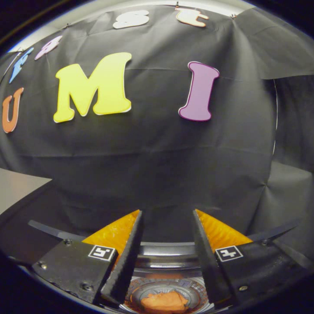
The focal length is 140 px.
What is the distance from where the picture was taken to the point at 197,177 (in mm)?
609

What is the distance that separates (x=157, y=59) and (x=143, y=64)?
6.5cm

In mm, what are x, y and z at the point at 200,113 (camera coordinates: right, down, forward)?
(174, -205, 525)

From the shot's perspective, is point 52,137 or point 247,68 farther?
point 52,137

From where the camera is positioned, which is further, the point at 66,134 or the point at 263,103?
the point at 66,134

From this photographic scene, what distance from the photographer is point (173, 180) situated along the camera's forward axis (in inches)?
24.03

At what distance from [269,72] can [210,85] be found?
0.293m

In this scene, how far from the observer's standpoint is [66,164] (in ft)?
1.841

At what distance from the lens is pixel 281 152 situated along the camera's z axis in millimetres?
395

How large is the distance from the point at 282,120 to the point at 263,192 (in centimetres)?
36.3

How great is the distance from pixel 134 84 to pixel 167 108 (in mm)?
177

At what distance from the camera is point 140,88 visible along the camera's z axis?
0.480 m

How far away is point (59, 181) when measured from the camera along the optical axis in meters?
0.585

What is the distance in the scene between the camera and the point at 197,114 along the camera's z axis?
0.527 m

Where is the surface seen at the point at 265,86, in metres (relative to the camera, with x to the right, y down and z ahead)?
(0.452, -0.356, 0.381)

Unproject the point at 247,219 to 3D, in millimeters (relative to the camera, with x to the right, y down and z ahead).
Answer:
(418, 338, 493)

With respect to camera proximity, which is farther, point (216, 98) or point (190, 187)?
point (190, 187)

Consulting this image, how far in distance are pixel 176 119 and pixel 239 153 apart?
0.303 m

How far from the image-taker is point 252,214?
0.480 meters

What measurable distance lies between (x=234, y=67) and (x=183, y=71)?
24.4 centimetres

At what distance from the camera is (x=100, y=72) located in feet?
1.430
